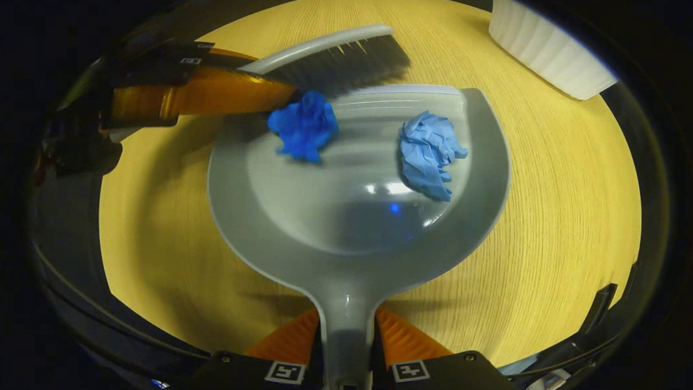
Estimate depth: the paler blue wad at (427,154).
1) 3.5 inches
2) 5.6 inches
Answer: 2
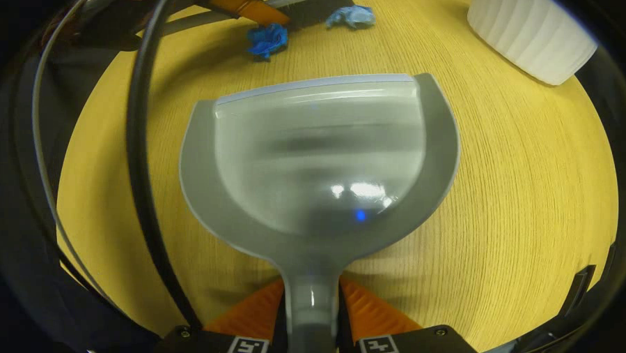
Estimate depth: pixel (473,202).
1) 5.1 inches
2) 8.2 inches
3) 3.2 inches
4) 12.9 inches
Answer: 1
